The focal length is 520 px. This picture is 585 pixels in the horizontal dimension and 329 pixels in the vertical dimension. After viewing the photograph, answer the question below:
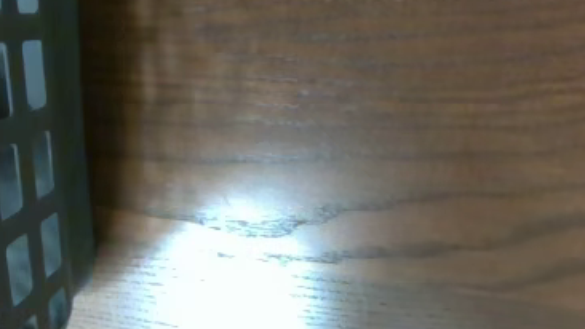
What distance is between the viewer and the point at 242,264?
0.260 meters

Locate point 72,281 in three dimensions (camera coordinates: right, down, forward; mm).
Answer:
(-106, 57, 247)

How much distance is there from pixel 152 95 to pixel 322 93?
8.1 centimetres

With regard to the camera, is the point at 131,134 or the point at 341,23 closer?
the point at 341,23

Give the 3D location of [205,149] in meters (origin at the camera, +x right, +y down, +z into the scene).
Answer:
(-0.041, -0.007, 0.249)

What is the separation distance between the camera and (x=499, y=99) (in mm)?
215

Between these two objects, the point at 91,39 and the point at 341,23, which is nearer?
the point at 341,23

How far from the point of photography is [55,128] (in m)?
0.216

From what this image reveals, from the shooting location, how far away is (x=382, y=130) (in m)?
0.229

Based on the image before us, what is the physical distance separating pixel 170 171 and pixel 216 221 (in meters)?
0.033

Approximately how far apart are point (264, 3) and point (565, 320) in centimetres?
19.6

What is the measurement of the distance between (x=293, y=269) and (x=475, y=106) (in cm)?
11.4

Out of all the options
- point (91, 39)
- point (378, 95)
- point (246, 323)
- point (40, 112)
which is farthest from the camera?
point (246, 323)

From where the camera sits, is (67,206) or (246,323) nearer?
(67,206)

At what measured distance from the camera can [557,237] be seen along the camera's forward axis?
0.736ft

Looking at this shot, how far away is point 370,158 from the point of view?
0.765 feet

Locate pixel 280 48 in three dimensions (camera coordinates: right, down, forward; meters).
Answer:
(-0.005, -0.050, 0.229)

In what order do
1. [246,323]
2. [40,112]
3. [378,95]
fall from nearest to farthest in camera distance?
[40,112] < [378,95] < [246,323]

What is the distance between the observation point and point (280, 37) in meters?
0.228

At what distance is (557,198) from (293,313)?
13.5 centimetres

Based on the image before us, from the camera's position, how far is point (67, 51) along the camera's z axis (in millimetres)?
229

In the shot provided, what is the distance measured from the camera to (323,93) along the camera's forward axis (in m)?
0.230

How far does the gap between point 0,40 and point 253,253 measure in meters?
0.143
